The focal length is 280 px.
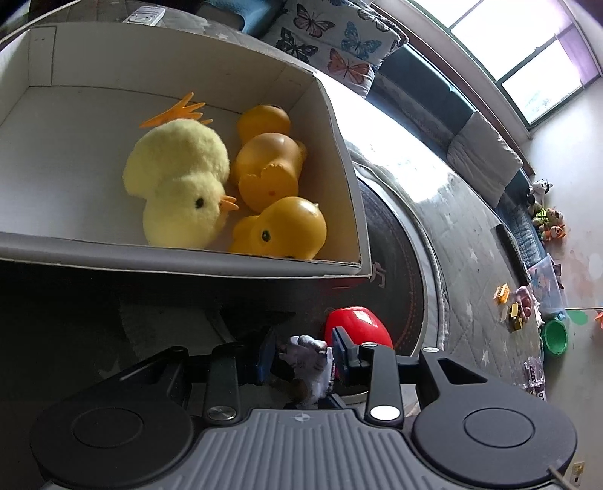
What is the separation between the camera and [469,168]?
1.586 meters

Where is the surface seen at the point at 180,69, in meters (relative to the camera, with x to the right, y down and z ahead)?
(-0.101, -0.162, 0.174)

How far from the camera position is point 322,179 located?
17.7 centimetres

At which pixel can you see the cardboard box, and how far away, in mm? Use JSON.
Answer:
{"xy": [339, 151], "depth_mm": 170}

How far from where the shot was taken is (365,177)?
1.017ft

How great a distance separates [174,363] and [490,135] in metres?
2.103

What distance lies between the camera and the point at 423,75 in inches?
51.89

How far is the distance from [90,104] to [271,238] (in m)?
0.205

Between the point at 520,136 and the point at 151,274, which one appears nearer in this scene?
the point at 151,274

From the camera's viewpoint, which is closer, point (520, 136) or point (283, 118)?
point (283, 118)

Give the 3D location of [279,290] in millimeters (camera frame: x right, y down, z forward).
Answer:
(-11, 12, 131)

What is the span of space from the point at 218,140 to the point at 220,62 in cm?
10.7

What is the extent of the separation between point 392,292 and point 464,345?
129 millimetres

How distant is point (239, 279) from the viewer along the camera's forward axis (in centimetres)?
10.3

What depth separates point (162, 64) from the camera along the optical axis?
0.164 meters

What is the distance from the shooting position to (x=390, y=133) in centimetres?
40.5

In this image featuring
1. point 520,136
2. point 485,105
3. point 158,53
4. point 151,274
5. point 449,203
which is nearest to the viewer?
point 151,274

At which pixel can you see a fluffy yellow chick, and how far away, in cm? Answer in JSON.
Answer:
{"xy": [181, 189], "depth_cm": 12.2}

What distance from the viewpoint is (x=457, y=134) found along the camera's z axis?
5.084 ft
